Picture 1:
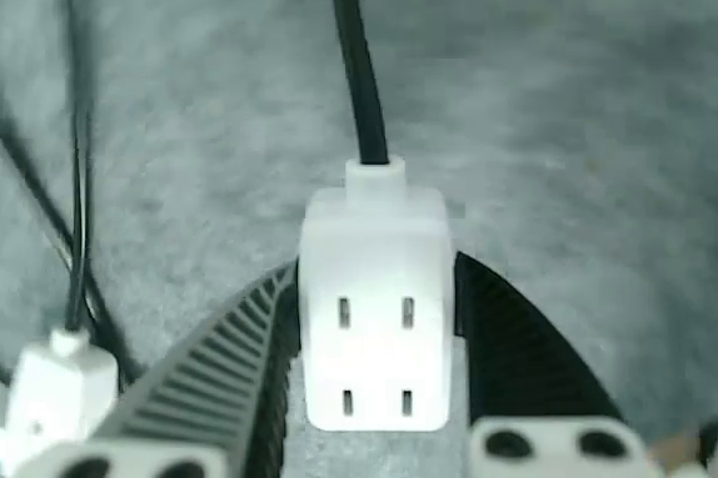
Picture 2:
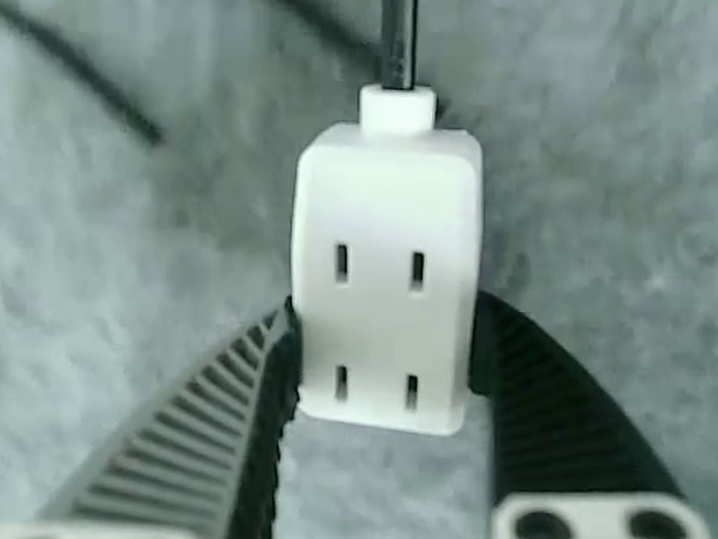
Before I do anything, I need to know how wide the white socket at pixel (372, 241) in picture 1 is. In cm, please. 3.1 centimeters
